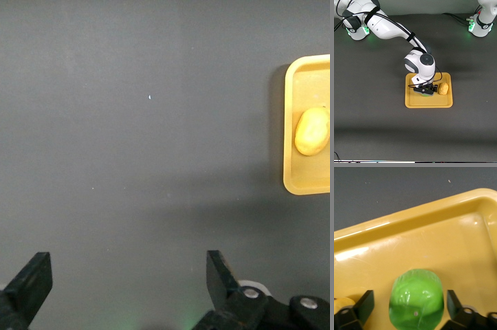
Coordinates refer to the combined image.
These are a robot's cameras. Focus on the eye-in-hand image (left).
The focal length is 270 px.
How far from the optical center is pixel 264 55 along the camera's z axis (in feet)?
1.714

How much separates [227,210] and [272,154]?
0.150 m

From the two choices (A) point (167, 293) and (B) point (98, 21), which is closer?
(B) point (98, 21)

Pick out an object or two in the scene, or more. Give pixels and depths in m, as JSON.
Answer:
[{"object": "tray", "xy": [309, 181], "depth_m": 0.576}]

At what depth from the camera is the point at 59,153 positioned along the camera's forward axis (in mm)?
536

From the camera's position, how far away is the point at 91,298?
61.0 centimetres

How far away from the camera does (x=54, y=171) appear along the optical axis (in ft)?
1.781

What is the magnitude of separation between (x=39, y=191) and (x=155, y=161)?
0.256 m

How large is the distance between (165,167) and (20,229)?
0.347m

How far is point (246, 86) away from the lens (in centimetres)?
53.2

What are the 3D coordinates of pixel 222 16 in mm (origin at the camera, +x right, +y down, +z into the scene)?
(107, -275, 503)

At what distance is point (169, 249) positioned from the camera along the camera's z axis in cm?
59.6

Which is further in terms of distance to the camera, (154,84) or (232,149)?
(232,149)

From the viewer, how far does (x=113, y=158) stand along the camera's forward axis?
0.545 metres

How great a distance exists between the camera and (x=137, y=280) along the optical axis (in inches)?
23.91

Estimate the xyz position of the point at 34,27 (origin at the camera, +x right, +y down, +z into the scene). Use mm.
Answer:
(-245, -258, 484)

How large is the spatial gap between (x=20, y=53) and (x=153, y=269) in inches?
20.83

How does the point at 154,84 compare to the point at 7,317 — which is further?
the point at 154,84
